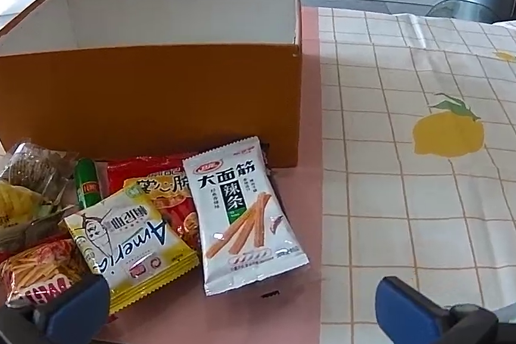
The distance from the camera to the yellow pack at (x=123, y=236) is 11 inches.
